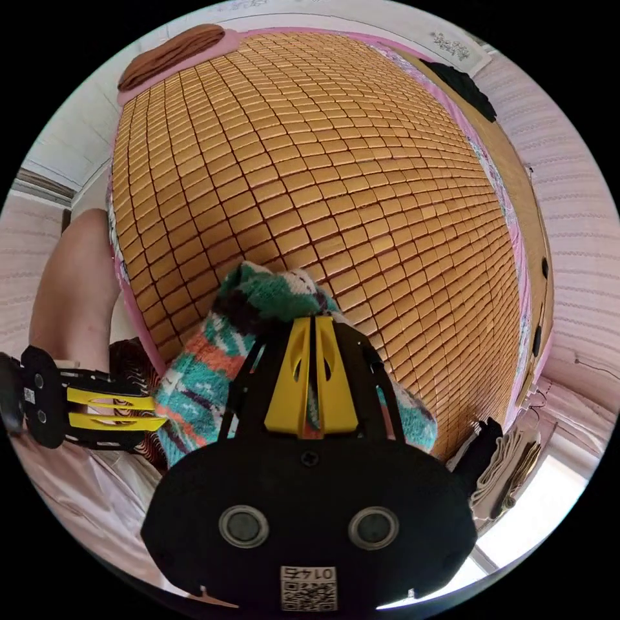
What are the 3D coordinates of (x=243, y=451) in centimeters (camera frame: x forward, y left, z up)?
(4.4, 2.1, -4.2)

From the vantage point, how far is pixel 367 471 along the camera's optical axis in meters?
0.039

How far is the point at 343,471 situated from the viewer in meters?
0.040

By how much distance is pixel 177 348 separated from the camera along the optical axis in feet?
0.583

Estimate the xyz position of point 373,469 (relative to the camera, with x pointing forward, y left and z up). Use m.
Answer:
(0.039, -0.018, -0.045)

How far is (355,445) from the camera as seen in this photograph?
46mm

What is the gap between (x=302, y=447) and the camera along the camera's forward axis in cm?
4.6

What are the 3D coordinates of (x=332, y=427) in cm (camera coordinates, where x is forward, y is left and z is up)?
(5.8, -0.8, -4.0)

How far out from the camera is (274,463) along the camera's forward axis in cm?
4.2

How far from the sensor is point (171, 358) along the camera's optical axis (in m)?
0.176

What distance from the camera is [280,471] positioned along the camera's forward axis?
4.0 cm

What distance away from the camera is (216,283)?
179 millimetres
